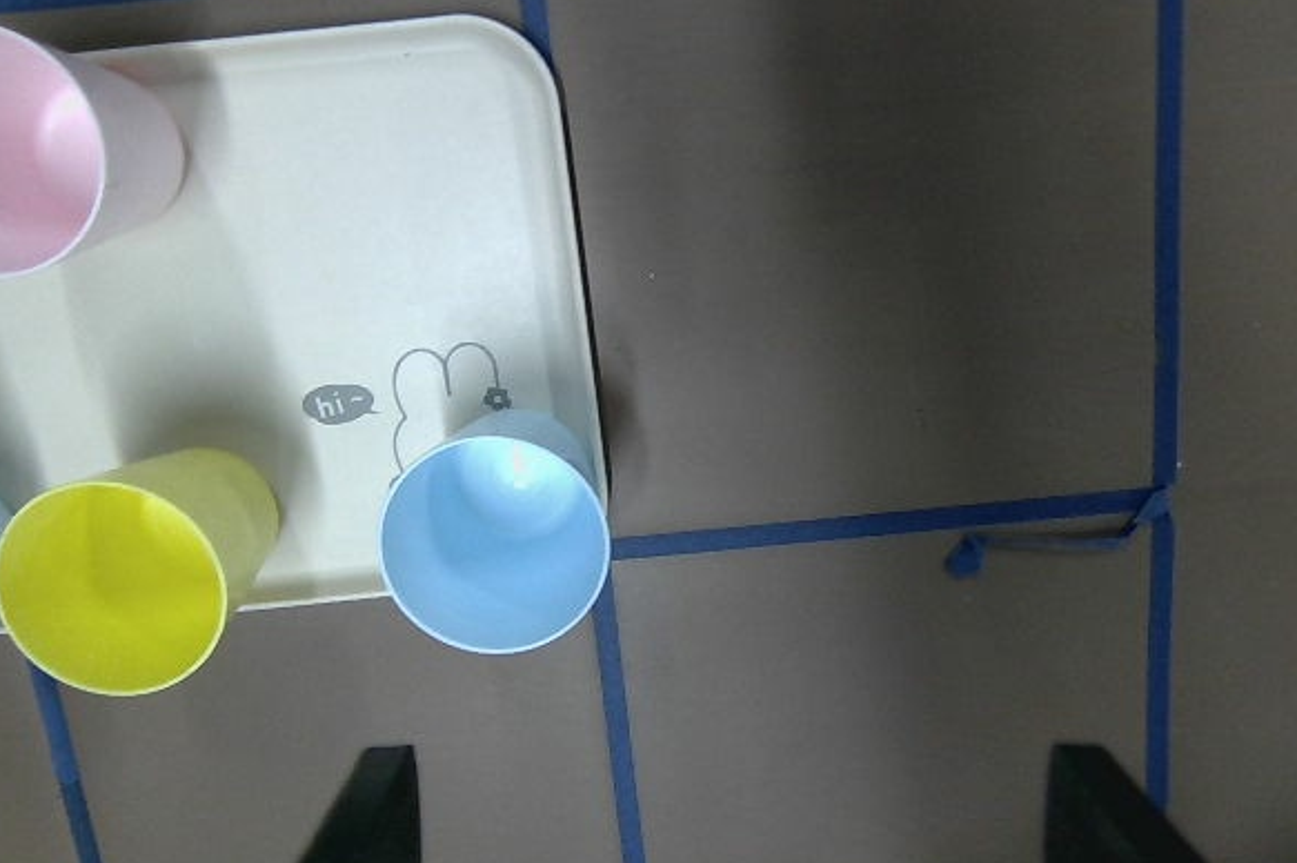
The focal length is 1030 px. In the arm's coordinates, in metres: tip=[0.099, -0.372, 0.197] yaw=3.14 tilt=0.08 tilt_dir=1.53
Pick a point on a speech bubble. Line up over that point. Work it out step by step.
Speech bubble: pixel (337, 403)
Spot straight below the gripper: (702, 444)
Offset right in the picture: about -0.128 m
Offset up in the picture: about 0.019 m
Picture right, in the arm's axes = (cos(yaw), sin(yaw)) = (cos(3.14), sin(3.14)) = (-1.000, 0.002)
Picture up, in the arm's axes = (-sin(yaw), cos(yaw)) = (-0.002, -1.000)
Move = offset right * picture right + offset up * picture up = -0.128 * (-1.000, 0.002) + 0.019 * (-0.002, -1.000) = (0.128, -0.019) m
Target = tip + move = (0.099, -0.372) + (0.128, -0.019) = (0.227, -0.391) m
Length of the move = sqrt(0.128^2 + (-0.019)^2) = 0.129 m
Lined up before moving (within 0.02 m)? 0.129 >= 0.02, so no
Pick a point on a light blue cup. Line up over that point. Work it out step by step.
Light blue cup: pixel (494, 546)
Spot straight below the gripper: (702, 444)
Offset right in the picture: about -0.074 m
Offset up in the picture: about -0.032 m
Picture right, in the arm's axes = (cos(yaw), sin(yaw)) = (cos(3.14), sin(3.14)) = (-1.000, 0.002)
Picture up, in the arm's axes = (-sin(yaw), cos(yaw)) = (-0.002, -1.000)
Move = offset right * picture right + offset up * picture up = -0.074 * (-1.000, 0.002) + (-0.032) * (-0.002, -1.000) = (0.074, 0.032) m
Target = tip + move = (0.099, -0.372) + (0.074, 0.032) = (0.173, -0.340) m
Length of the move = sqrt(0.074^2 + 0.032^2) = 0.081 m
Lined up before moving (within 0.02 m)? 0.081 >= 0.02, so no
